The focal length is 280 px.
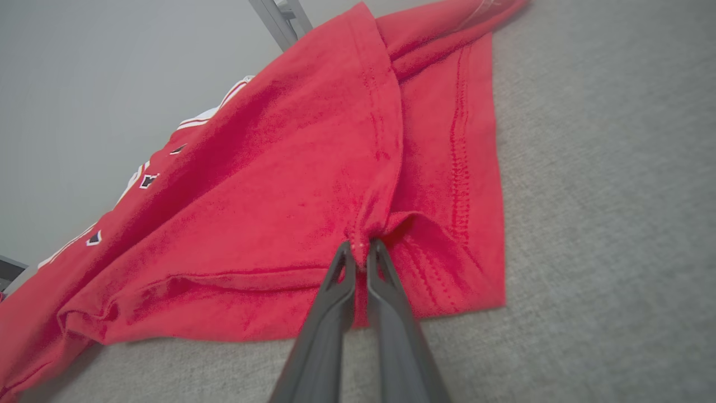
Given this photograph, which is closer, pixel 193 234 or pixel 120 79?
pixel 193 234

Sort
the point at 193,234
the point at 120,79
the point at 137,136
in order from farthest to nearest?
the point at 137,136 > the point at 120,79 > the point at 193,234

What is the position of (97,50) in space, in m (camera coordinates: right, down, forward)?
(-0.462, -0.305, 0.466)

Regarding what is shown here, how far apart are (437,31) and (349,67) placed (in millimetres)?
63

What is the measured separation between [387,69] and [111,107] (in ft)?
2.102

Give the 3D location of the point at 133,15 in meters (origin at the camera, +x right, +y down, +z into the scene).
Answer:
(-0.376, -0.348, 0.442)

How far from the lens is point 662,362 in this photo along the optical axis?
0.200ft

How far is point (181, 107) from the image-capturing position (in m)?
0.560

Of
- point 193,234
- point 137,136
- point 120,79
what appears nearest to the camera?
point 193,234

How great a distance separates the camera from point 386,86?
0.556 ft

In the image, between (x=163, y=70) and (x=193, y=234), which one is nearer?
(x=193, y=234)

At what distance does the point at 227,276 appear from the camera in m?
0.144

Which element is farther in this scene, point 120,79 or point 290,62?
point 120,79

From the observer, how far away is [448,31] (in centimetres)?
18.1

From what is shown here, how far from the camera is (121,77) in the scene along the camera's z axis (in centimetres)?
50.3

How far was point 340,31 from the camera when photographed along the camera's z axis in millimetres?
199

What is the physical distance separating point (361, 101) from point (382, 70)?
23 mm

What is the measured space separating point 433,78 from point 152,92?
598mm

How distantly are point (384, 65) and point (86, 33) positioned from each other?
0.596 meters

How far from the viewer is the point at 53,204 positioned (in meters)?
0.659

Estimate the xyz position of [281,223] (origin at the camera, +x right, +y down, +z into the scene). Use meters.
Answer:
(-0.043, 0.000, 0.154)

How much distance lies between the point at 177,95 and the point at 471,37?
583mm

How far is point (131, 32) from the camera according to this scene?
1.504ft
